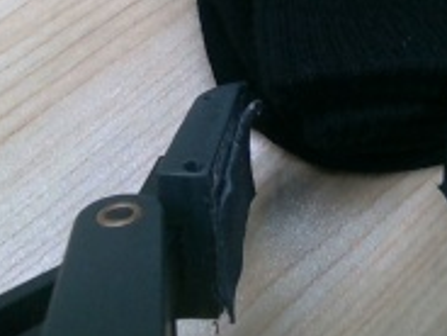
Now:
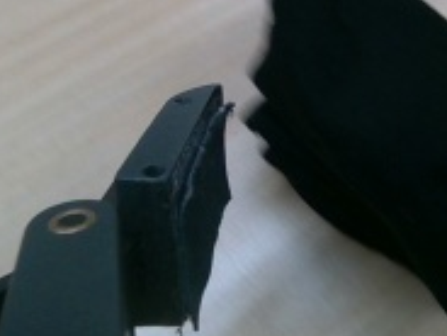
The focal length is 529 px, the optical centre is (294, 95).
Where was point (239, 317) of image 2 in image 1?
hidden
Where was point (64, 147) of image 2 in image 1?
out of view
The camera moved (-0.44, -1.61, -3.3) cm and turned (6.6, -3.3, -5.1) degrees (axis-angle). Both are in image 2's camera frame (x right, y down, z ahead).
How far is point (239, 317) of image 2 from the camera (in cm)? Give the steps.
Match in image 1: hidden, so can't triangulate
Estimated depth ≈ 14.4 cm
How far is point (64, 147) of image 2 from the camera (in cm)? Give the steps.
Match in image 1: out of view, so can't triangulate
Estimated depth ≈ 16.8 cm
